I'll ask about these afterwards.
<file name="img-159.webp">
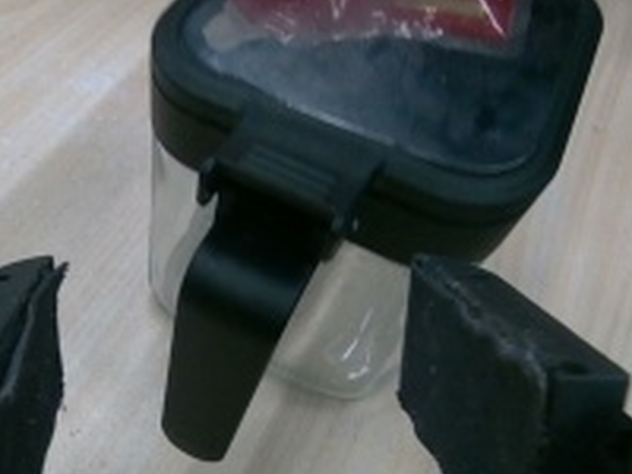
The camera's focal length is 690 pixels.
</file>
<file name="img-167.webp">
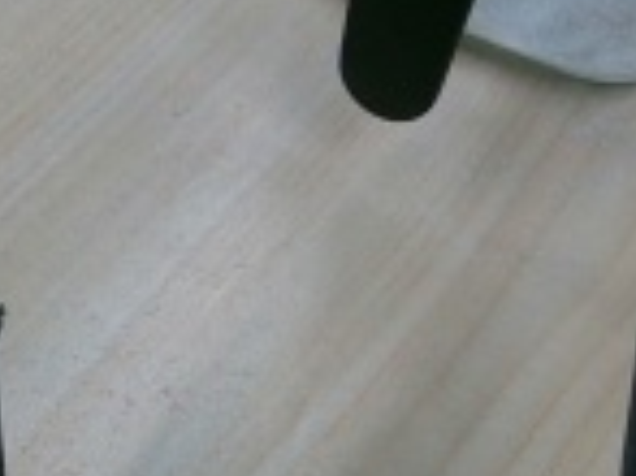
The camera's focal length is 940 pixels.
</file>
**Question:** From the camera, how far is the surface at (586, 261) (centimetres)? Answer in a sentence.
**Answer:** The surface at (586, 261) sits 15.3cm from the camera.

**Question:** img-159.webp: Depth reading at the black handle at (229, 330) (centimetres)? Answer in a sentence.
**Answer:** The black handle at (229, 330) is at a depth of 11.4cm.

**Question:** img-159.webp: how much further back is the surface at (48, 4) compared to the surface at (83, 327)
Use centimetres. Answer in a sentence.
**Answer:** Measured from the camera, the surface at (48, 4) sits behind the surface at (83, 327) by 7.2cm.

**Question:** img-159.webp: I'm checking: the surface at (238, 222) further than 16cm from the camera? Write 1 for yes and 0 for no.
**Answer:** 0

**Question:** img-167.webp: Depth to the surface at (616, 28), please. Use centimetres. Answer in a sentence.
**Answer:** The range from the camera to the surface at (616, 28) is 17.1cm.

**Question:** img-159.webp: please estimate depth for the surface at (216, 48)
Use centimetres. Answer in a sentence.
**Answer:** The distance from the camera to the surface at (216, 48) is 11.9cm.

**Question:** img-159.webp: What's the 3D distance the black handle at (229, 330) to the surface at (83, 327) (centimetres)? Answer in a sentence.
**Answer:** The estimated distance from the surface at (83, 327) to the black handle at (229, 330) is 8.1cm.

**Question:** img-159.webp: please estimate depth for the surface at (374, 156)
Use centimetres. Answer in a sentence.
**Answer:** The image puts the surface at (374, 156) at a depth of 11.3cm.

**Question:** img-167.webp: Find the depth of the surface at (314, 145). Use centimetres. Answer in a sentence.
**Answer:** Along the camera's viewing axis, the surface at (314, 145) is 16.1cm out.

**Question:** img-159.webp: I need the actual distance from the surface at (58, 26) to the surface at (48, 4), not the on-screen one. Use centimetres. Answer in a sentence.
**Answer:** Taking depth into account, the surface at (58, 26) and the surface at (48, 4) are 1.4cm apart.

